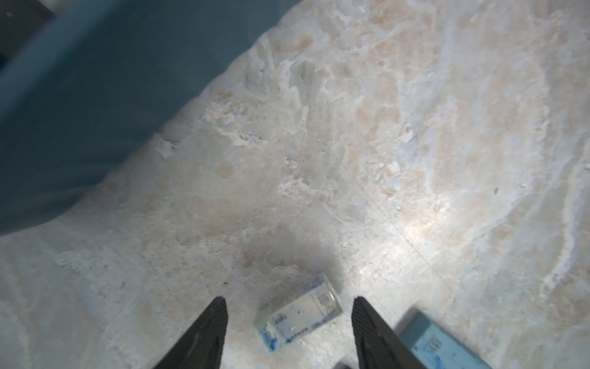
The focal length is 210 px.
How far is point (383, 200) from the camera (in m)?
0.106
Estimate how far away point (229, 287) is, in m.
0.111
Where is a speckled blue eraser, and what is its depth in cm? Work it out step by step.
Pixel: (310, 306)
Edge pixels: (260, 335), (335, 292)
Size in the image = √((335 − 260)² + (335 − 292)²) = 86 px
Real size ≈ 4.3 cm
Depth = focal length × real size ÷ size in the image = 210 × 4.3 ÷ 86 = 10.5 cm
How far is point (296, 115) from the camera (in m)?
0.103
